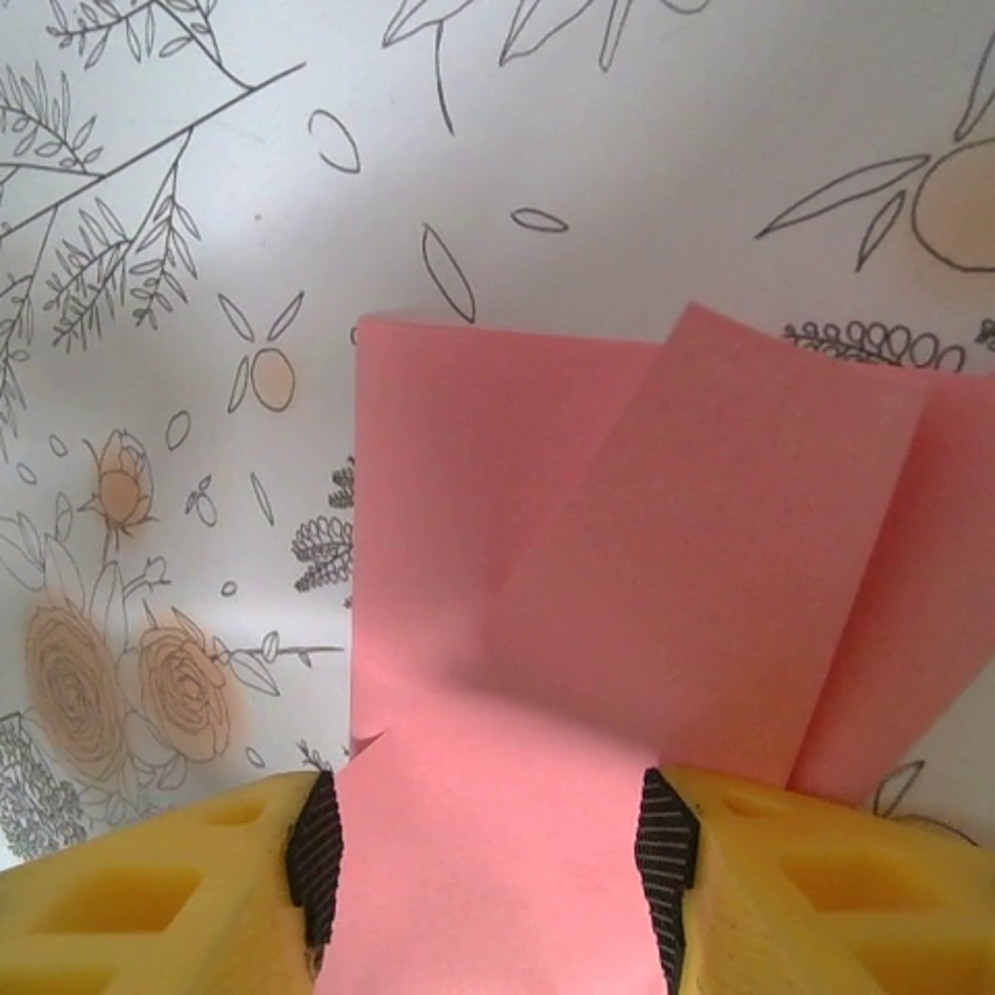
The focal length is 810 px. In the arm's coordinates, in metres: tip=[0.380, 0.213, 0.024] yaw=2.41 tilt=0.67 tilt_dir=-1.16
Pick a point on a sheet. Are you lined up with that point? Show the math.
Sheet: at (645, 539)
Where the gripper would land if it went straight down: (540, 769)
Gap right in the image: about 0.014 m
Gap up in the image: about 0.031 m
Image right, in the arm's axes = (cos(yaw), sin(yaw)) = (cos(2.41), sin(2.41)) = (-0.744, 0.668)
Image up, in the arm's axes = (-sin(yaw), cos(yaw)) = (-0.668, -0.744)
Move = gap right * image right + gap up * image up = 0.014 * (-0.744, 0.668) + 0.031 * (-0.668, -0.744) = (-0.031, -0.014) m
Goal = tip + move = (0.380, 0.213) + (-0.031, -0.014) = (0.349, 0.199) m
Length of the move = sqrt((-0.031)^2 + (-0.014)^2) = 0.034 m
Lined up (within 0.02 m)? 0.034 >= 0.02, so no
